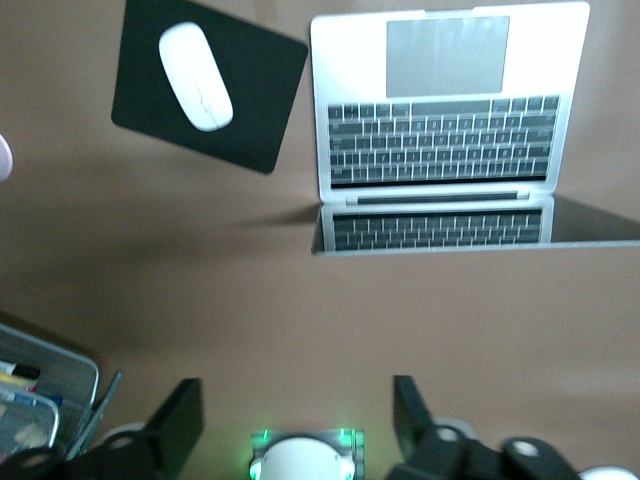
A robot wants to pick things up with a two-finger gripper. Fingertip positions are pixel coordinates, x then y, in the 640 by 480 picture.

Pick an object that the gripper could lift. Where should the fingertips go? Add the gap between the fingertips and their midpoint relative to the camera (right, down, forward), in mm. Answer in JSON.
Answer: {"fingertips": [[169, 90], [229, 68]], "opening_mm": 76, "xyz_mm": [-143, -190, 444]}

